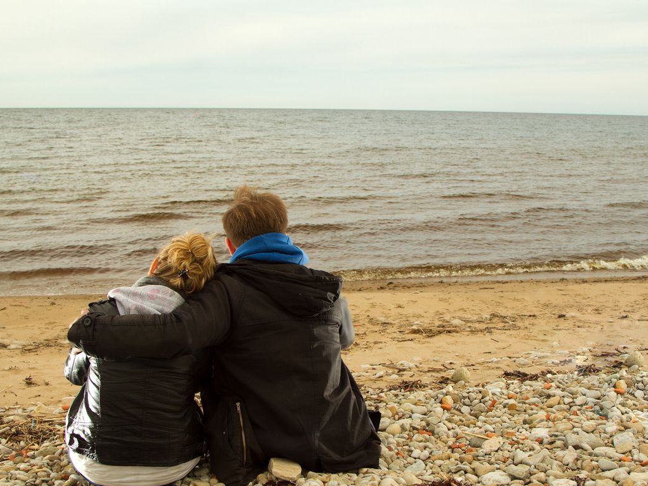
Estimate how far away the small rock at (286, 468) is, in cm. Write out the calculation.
Edge pixels: (268, 465), (301, 475)
Real size ≈ 21.3 cm
Apparent size = √((301 − 268)² + (475 − 465)²) = 34 px
Focal length ≈ 580 px
Depth = focal length × real size ÷ apparent size = 580 × 21.3 ÷ 34 = 363.4 cm
